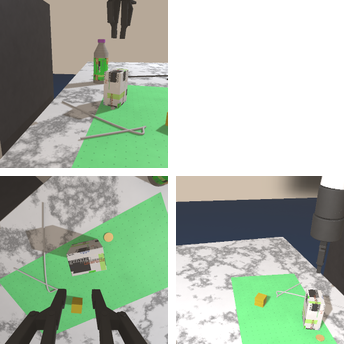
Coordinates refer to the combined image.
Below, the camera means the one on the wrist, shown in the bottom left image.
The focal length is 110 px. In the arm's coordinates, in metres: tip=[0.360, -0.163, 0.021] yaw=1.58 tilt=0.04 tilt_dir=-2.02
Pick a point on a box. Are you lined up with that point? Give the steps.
Box: pixel (86, 257)
Where the gripper would land: (81, 264)
Error right in the image ≈ 0.009 m
Error up in the image ≈ 0.014 m
Image right, in the arm's axes = (cos(yaw), sin(yaw)) = (cos(1.58), sin(1.58)) = (-0.009, 1.000)
Image up, in the arm's axes = (-sin(yaw), cos(yaw)) = (-1.000, -0.009)
Move = error right · image right + error up · image up = 0.009 · (-0.009, 1.000) + 0.014 · (-1.000, -0.009) = (-0.014, 0.009) m
New position = tip + move = (0.360, -0.163) + (-0.014, 0.009) = (0.346, -0.154) m
Length of the move = √((-0.014)² + 0.009²) = 0.017 m
Lined up (within 0.02 m)? 0.017 < 0.02, so yes
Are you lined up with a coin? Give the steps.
Coin: pixel (108, 237)
Where the gripper would land: (81, 264)
Error right in the image ≈ 0.065 m
Error up in the image ≈ 0.040 m
Image right, in the arm's axes = (cos(yaw), sin(yaw)) = (cos(1.58), sin(1.58)) = (-0.009, 1.000)
Image up, in the arm's axes = (-sin(yaw), cos(yaw)) = (-1.000, -0.009)
Move = error right · image right + error up · image up = 0.065 · (-0.009, 1.000) + 0.040 · (-1.000, -0.009) = (-0.041, 0.065) m
New position = tip + move = (0.360, -0.163) + (-0.041, 0.065) = (0.319, -0.098) m
Length of the move = √((-0.041)² + 0.065²) = 0.077 m
Lined up (within 0.02 m)? 0.077 ≥ 0.02, so no
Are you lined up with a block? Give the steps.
Block: pixel (77, 305)
Where the gripper would land: (81, 264)
Error right in the image ≈ -0.010 m
Error up in the image ≈ -0.149 m
Image right, in the arm's axes = (cos(yaw), sin(yaw)) = (cos(1.58), sin(1.58)) = (-0.009, 1.000)
Image up, in the arm's axes = (-sin(yaw), cos(yaw)) = (-1.000, -0.009)
Move = error right · image right + error up · image up = -0.010 · (-0.009, 1.000) + (-0.149) · (-1.000, -0.009) = (0.149, -0.009) m
New position = tip + move = (0.360, -0.163) + (0.149, -0.009) = (0.509, -0.172) m
Length of the move = √(0.149² + (-0.009)²) = 0.149 m
Lined up (within 0.02 m)? 0.149 ≥ 0.02, so no
